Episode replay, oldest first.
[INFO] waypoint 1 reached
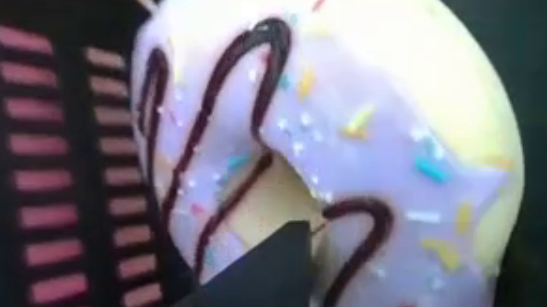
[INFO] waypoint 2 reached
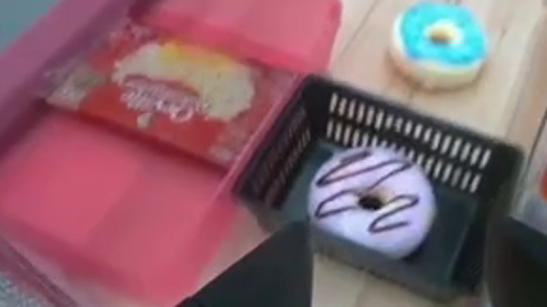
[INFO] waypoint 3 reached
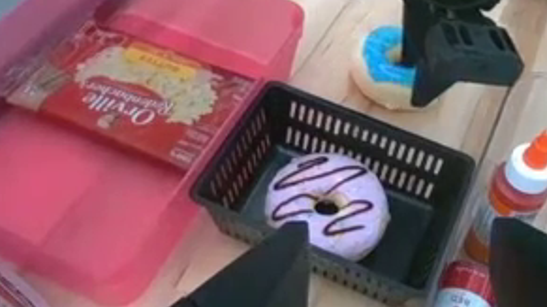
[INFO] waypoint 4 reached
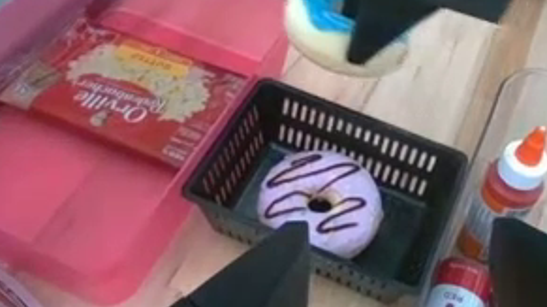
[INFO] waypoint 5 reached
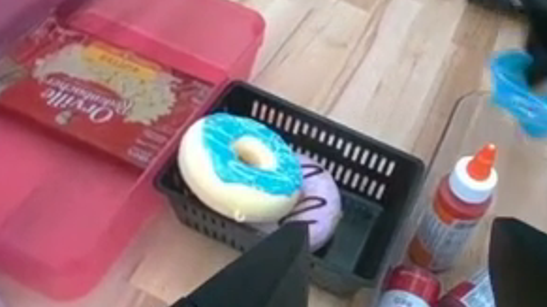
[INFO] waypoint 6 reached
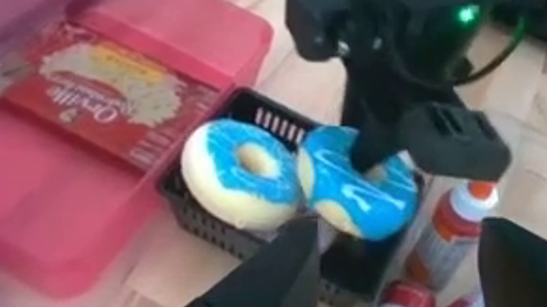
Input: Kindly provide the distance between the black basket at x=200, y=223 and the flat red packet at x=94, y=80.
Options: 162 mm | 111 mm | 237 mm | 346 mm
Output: 162 mm
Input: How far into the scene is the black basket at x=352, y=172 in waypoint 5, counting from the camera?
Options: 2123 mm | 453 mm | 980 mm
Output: 453 mm
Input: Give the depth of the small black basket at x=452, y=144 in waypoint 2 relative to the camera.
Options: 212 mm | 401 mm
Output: 401 mm
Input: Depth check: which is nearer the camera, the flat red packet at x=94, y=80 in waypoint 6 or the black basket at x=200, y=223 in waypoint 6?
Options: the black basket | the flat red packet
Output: the black basket
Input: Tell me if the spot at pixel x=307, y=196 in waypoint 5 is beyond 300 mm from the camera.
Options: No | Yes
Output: Yes
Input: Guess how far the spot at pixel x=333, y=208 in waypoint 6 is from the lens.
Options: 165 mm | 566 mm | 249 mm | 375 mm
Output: 375 mm
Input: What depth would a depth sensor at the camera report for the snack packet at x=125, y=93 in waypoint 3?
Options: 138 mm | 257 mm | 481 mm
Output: 481 mm
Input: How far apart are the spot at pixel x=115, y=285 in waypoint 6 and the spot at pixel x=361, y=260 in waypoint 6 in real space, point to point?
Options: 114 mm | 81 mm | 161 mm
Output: 161 mm
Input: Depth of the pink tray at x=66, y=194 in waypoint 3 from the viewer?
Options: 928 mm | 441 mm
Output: 441 mm
